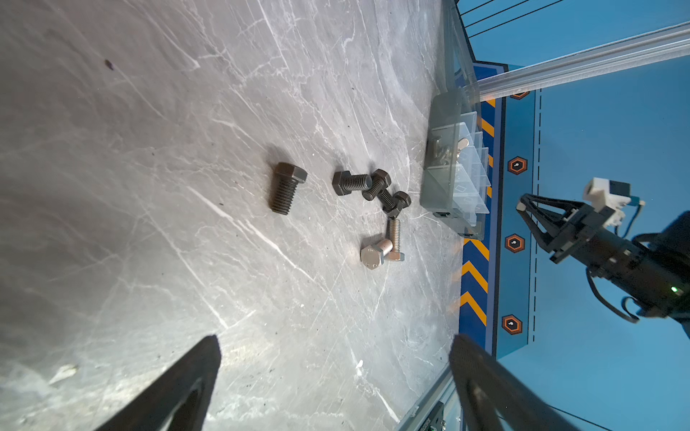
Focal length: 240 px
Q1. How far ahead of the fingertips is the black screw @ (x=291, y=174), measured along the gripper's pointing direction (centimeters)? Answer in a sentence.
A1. The remaining forward travel before the fingers are even with the black screw @ (x=291, y=174) is 10.0 centimeters.

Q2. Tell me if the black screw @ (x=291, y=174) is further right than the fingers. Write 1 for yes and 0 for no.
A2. 0

